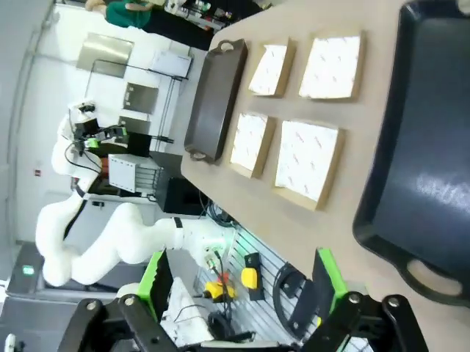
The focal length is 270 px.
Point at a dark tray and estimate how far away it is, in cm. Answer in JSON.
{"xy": [224, 64], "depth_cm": 83.0}
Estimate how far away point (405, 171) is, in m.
0.31
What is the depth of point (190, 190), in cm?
170.5
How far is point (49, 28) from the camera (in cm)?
277.7
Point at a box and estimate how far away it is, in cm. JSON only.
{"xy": [255, 127], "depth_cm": 62.2}
